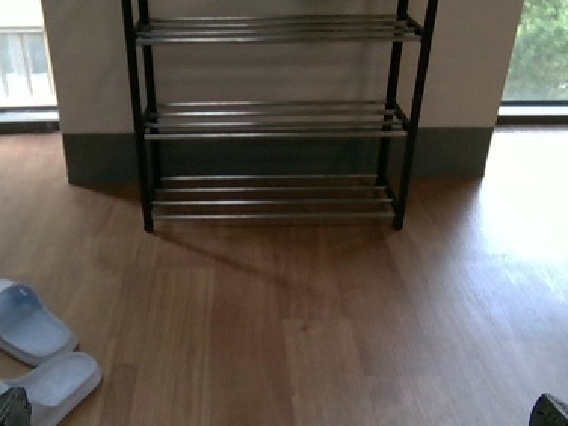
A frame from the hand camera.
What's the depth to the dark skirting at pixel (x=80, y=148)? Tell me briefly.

1.32 m, roughly.

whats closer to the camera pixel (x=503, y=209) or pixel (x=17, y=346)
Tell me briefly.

Pixel (x=17, y=346) is nearer the lens.

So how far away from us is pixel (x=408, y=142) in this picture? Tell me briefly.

1.24 m, roughly.

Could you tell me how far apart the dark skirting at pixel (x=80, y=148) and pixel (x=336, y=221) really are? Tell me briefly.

Roughly 0.58 m.

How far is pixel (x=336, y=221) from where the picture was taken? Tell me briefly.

1.26 m.

